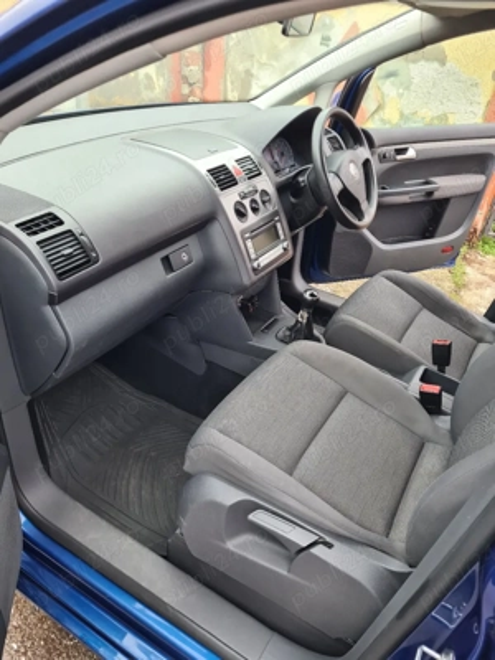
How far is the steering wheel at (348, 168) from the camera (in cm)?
153.5
